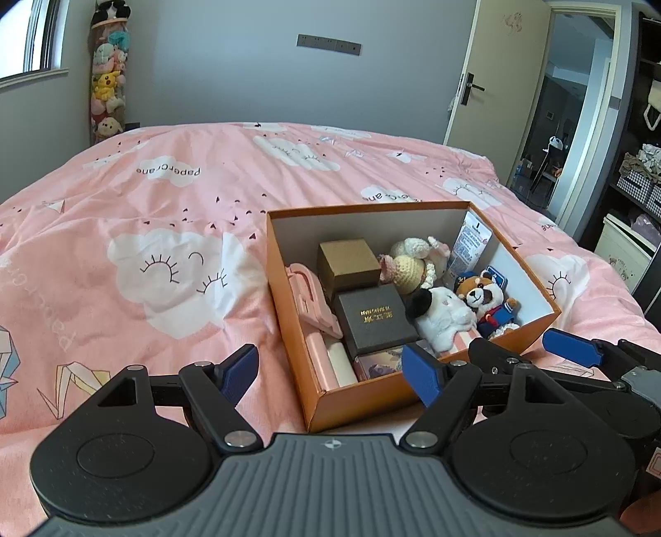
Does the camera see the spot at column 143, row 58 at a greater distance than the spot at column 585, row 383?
Yes.
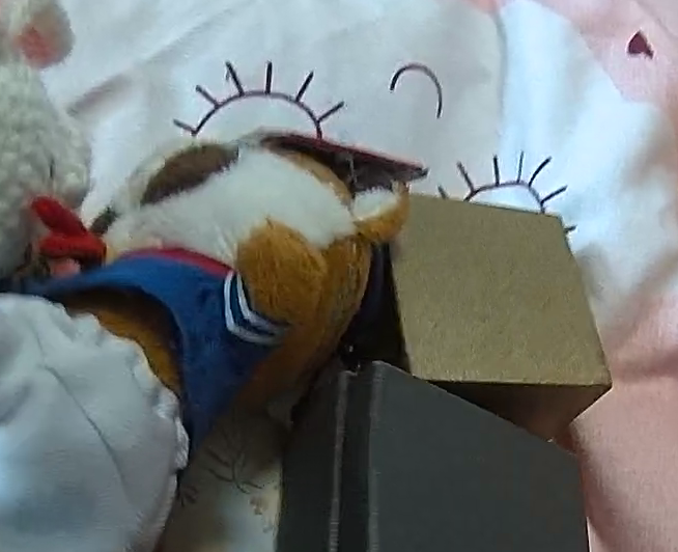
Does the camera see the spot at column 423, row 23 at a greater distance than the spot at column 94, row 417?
Yes.
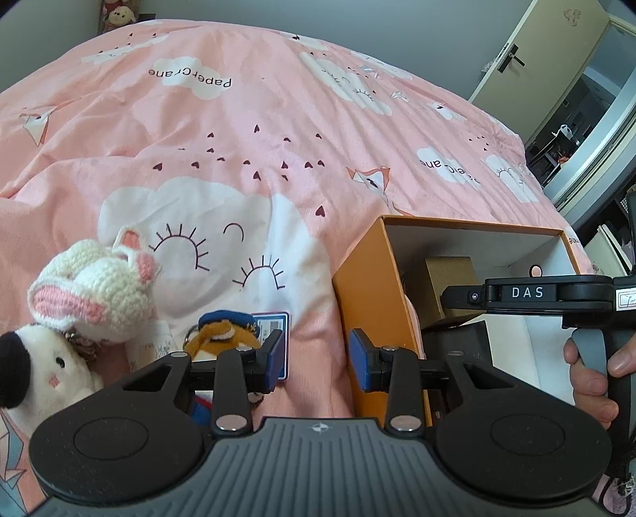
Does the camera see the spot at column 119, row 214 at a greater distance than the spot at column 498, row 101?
No.
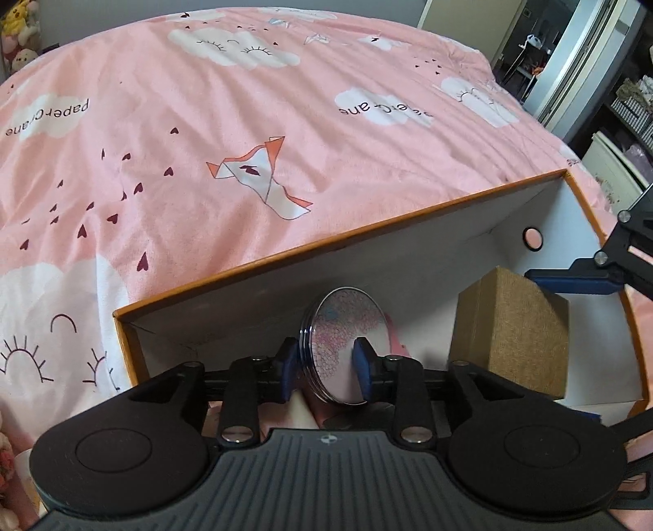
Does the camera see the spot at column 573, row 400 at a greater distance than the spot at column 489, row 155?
No.
